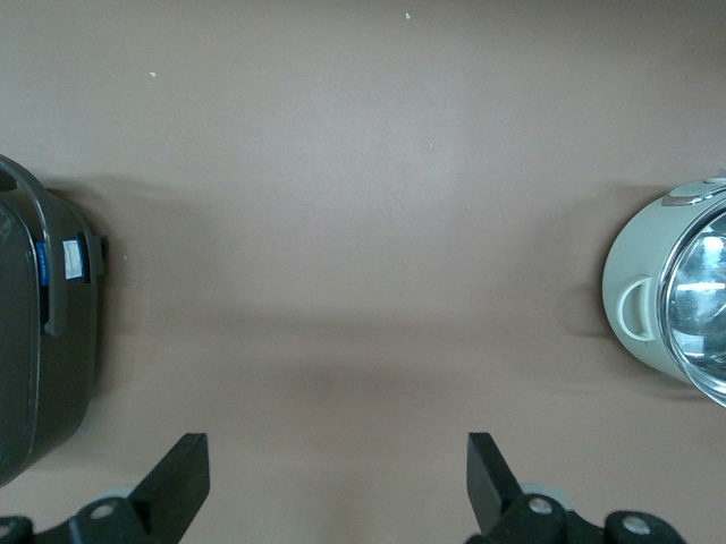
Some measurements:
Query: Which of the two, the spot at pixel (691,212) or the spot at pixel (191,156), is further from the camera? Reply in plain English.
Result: My answer is the spot at pixel (191,156).
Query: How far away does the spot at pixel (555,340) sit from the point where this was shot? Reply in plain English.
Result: Its depth is about 605mm.
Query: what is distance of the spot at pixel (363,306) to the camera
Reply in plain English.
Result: It's 602mm away.
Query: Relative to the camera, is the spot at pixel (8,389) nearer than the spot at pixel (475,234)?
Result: yes
